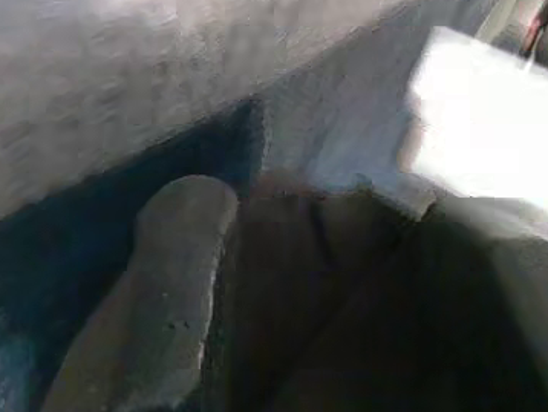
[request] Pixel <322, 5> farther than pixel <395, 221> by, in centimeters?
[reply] About 2.3 cm
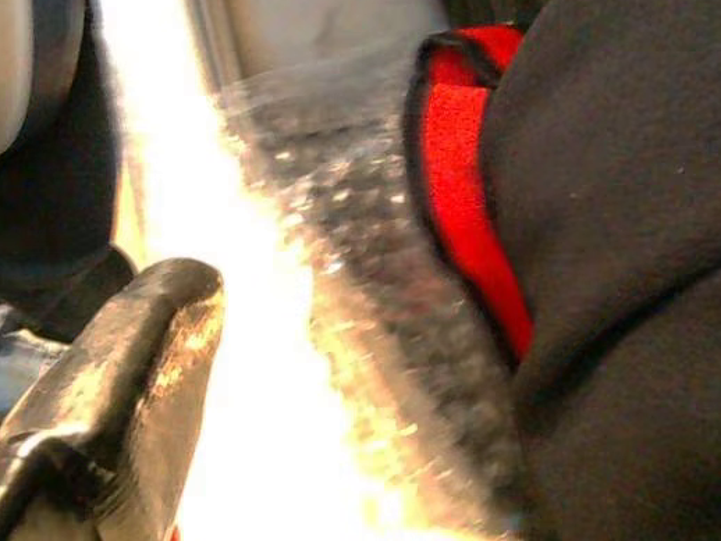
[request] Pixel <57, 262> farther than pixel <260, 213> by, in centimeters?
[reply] About 18.1 cm
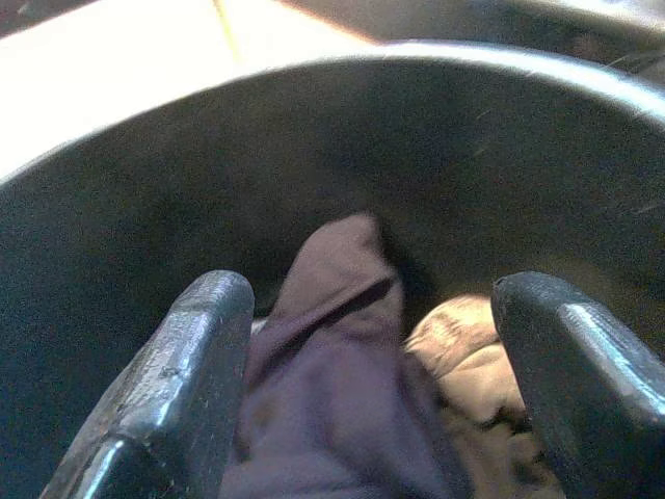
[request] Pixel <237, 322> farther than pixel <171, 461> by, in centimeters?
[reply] About 2.8 cm
